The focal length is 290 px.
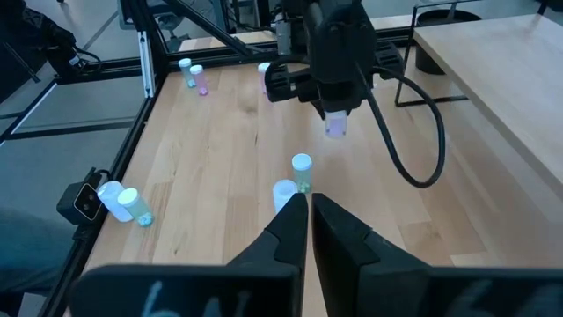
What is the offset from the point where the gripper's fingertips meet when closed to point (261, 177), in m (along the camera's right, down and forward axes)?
(-0.044, 0.014, 0.354)

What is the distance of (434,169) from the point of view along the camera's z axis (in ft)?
1.439

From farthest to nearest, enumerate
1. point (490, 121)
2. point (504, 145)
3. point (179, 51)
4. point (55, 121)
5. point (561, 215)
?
1. point (55, 121)
2. point (179, 51)
3. point (504, 145)
4. point (561, 215)
5. point (490, 121)

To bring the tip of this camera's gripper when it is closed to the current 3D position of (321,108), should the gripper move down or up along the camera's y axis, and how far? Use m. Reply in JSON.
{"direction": "up", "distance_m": 0.092}

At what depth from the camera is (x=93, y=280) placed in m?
0.034

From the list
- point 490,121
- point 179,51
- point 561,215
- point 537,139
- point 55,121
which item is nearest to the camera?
point 537,139

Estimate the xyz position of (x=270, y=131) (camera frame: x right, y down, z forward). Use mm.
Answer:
(-23, -48, 540)

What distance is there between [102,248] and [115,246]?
1.9 centimetres

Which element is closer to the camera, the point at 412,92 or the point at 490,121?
the point at 490,121

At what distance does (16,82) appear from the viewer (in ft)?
10.281

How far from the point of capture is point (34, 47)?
0.733 meters

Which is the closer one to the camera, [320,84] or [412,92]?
[320,84]

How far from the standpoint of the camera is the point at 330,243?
0.269 ft

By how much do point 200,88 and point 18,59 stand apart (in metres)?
3.885

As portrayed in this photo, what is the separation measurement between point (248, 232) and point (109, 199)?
7.70 inches

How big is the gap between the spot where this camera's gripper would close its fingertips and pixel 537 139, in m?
0.280

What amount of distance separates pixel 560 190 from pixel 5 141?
2.928 metres

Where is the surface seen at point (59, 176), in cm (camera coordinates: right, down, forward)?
(-133.3, 11.6, 167.6)

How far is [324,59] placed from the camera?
0.263m

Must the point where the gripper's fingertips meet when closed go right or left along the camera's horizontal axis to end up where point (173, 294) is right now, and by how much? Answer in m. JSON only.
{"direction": "left", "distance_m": 0.024}

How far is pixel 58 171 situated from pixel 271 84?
190.2 centimetres

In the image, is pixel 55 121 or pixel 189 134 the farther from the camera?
pixel 55 121

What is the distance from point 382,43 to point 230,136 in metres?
0.306

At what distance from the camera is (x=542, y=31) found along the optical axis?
1.334 ft

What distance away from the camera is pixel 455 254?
0.344 metres

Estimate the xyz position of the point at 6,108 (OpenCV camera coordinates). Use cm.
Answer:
(-276.7, -48.4, 281.5)

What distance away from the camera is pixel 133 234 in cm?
40.9
